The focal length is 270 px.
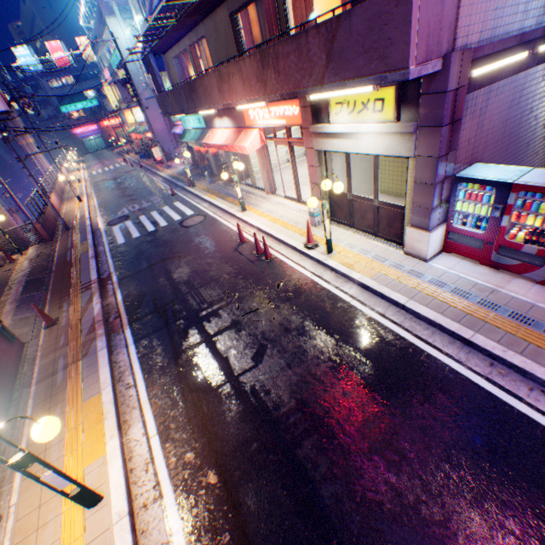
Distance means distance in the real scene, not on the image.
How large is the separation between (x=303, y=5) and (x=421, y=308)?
872 centimetres

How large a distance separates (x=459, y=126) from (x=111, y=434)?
926 centimetres

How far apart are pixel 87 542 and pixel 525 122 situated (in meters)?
12.9

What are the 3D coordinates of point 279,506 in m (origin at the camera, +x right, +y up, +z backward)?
(0.10, -3.34, -3.90)

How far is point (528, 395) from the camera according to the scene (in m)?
4.35

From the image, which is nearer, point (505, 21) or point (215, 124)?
point (505, 21)

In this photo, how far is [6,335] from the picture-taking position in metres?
7.29

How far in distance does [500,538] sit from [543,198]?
5.54 metres

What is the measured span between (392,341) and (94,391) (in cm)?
655

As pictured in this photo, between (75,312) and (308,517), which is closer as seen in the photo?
(308,517)

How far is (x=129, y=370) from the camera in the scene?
21.6 ft

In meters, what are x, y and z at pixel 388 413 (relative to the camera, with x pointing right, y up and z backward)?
(1.96, -2.37, -4.59)

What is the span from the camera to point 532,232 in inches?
221

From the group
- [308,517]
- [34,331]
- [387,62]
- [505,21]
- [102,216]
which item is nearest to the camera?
[308,517]

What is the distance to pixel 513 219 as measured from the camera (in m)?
5.73

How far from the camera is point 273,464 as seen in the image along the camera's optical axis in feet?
14.2

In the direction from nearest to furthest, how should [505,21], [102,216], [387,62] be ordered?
[387,62] < [505,21] < [102,216]

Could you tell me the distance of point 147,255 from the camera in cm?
1174

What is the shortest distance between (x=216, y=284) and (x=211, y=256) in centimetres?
197

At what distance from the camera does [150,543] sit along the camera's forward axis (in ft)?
12.6

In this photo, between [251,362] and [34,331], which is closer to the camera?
[251,362]

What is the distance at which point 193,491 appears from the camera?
14.0ft

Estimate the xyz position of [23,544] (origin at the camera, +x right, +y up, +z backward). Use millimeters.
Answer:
(-3654, -3992, -3998)
